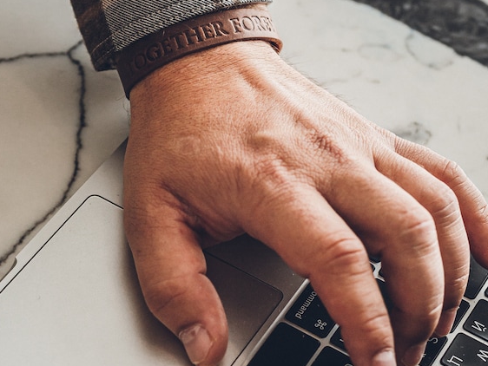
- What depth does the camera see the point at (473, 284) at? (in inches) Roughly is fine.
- 16 inches
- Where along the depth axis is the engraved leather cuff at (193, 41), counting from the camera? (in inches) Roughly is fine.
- 18 inches
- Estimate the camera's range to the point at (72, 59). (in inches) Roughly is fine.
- 19 inches
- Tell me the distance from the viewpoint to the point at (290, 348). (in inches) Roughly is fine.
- 16 inches
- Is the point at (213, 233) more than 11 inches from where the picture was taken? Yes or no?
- yes
